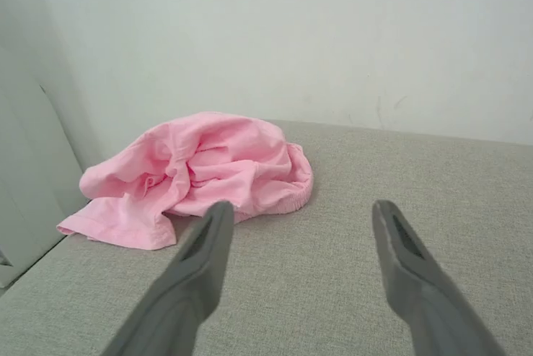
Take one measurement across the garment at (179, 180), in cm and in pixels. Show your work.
Real span ≈ 23.7 cm
Endpoints: (82, 208), (299, 147)
Span in pixels = √((299 − 82)² + (208 − 147)²) = 225 px
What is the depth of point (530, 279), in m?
0.263
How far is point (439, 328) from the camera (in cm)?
6.4
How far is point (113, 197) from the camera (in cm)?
34.4
